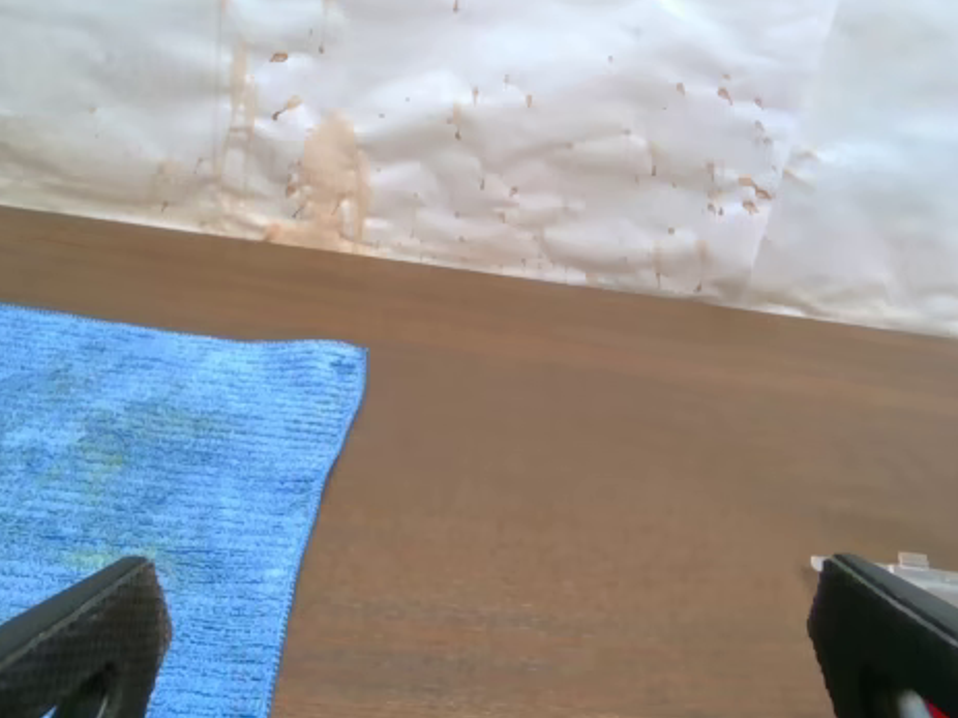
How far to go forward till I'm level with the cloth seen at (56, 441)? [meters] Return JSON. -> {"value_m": 0.207}
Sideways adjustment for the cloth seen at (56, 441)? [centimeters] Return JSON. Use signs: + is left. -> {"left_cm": 23.3}
